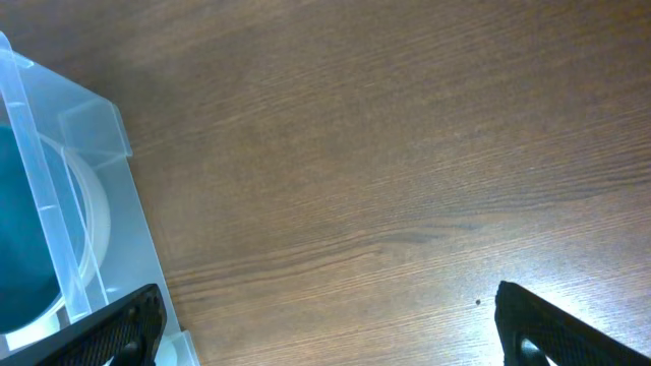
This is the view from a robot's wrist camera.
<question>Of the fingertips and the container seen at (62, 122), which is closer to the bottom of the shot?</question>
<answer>the fingertips</answer>
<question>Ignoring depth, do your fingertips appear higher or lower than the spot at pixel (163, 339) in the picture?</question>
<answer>higher</answer>
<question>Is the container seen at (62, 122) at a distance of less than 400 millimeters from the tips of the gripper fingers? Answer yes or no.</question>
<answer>yes</answer>
